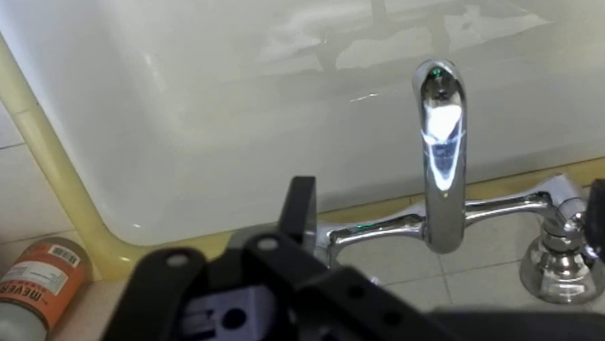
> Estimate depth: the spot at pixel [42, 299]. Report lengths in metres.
roughly 0.518 metres
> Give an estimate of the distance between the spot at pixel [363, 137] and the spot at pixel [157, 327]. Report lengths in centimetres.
roughly 56.5 centimetres
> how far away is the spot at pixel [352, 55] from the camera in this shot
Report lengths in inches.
roughly 25.4 inches
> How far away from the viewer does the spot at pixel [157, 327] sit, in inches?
roughly 3.7 inches
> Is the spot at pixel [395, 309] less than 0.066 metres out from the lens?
no
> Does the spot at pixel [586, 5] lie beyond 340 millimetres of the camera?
yes
